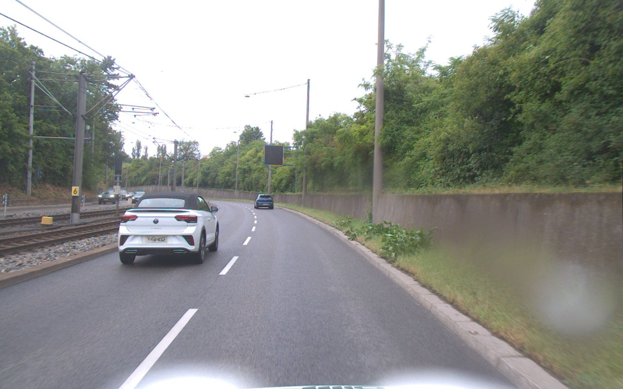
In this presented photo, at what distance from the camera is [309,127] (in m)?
48.7

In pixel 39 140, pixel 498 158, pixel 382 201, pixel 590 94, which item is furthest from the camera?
pixel 39 140

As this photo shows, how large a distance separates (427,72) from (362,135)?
4260 millimetres

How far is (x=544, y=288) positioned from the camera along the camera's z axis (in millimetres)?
6838

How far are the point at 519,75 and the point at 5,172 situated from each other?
1724 inches

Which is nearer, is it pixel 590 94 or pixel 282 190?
pixel 590 94

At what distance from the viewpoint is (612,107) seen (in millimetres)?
7866

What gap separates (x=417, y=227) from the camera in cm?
1213

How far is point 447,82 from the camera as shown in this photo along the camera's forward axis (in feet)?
44.5

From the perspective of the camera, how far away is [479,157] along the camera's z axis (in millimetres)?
12676

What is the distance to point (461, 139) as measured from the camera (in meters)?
14.5

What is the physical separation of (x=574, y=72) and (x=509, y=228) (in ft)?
8.83

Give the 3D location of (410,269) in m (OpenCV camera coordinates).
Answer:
(1.87, 1.33, 9.83)

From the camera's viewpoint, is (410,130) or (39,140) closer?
(410,130)

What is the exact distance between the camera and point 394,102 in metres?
21.3

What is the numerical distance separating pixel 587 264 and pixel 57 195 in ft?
177

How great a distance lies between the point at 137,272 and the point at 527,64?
841 cm

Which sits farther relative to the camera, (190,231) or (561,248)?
(190,231)

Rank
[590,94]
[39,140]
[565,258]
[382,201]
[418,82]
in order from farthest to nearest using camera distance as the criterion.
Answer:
[39,140], [418,82], [382,201], [590,94], [565,258]

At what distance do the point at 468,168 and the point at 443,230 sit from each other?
3.17 m

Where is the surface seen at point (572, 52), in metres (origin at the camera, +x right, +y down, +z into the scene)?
(4.15, -2.16, 8.29)

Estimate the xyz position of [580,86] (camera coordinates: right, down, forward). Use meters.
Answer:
(4.29, -1.64, 8.30)

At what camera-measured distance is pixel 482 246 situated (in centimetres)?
951
